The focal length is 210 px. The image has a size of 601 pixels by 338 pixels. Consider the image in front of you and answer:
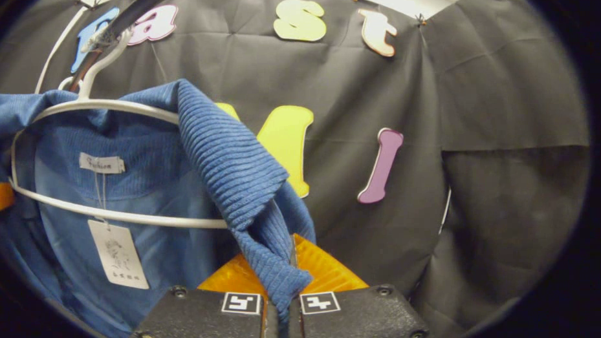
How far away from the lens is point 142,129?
0.120 m

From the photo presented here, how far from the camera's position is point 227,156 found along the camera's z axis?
0.104m

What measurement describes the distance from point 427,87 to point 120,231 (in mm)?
1034

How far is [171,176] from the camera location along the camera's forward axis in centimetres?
13.4

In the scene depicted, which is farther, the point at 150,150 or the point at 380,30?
the point at 380,30

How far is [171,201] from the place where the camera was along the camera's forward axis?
133 mm

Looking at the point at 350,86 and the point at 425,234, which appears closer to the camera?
the point at 350,86

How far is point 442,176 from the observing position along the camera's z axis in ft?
2.380

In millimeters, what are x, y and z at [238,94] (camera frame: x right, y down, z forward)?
(-177, -245, 542)

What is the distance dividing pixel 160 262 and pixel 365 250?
2.395 feet

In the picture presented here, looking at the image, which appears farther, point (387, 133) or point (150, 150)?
point (387, 133)

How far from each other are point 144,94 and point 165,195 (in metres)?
0.090

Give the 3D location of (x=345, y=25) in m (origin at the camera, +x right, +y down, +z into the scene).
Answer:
(0.195, -0.620, 0.603)

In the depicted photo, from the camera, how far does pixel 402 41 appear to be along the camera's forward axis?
67.4 centimetres

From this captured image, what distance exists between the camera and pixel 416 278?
77.0 centimetres

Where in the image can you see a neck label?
(102,163)

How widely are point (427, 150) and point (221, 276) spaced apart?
0.846m

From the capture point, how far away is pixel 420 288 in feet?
2.403
